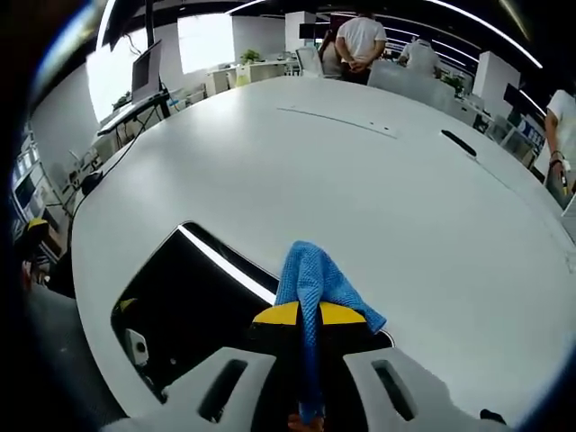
Given 35 cm, is the spot at pixel (375, 237) nearer the camera than that? yes
How much farther from the camera is the spot at pixel (287, 94) than the spot at pixel (304, 270)? 40.8 cm
Is the gap between the camera and the spot at pixel (239, 176) smaller than 10 cm? no
What's the camera-distance offset of the spot at pixel (237, 65) beyond the spot at pixel (444, 193)? 280.4 cm
Could you tell me how far apart the spot at pixel (237, 65) and the spot at pixel (287, 94) really are? 410.2 cm
